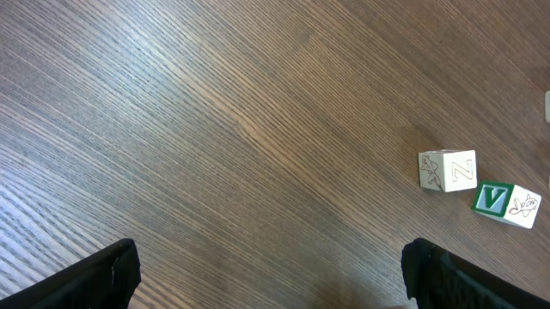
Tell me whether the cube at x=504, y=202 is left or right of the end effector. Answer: right
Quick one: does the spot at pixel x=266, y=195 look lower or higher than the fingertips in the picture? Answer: higher
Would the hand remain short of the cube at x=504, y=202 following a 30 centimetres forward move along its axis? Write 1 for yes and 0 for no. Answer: 0
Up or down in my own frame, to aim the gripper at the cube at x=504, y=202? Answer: down
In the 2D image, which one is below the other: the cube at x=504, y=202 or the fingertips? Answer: the fingertips
